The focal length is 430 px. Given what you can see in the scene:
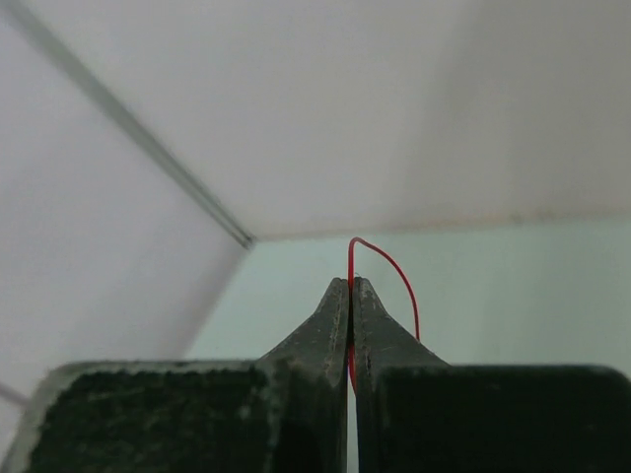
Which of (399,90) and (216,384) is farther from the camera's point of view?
(399,90)

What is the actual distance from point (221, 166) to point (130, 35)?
0.282m

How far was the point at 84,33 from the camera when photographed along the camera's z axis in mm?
772

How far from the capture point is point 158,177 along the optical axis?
0.959 meters

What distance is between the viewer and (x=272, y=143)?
788 millimetres

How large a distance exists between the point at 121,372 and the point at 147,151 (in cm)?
98.4

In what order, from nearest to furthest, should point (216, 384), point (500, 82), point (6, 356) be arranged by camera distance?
point (216, 384) < point (500, 82) < point (6, 356)

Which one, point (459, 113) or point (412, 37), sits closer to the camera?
point (412, 37)

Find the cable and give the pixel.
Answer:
[350,256]

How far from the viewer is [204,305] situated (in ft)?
3.379

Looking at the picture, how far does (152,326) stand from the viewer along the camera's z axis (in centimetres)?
93.5

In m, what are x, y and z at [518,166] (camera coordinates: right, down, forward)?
(0.298, -0.104, 0.597)

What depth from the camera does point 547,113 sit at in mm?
519

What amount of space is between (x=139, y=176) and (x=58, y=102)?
7.53 inches

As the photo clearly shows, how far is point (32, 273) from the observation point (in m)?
0.782

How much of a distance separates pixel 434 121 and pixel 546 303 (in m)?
0.297

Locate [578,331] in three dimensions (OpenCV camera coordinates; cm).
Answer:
(32.6, 11.8, 49.6)

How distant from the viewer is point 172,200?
983mm
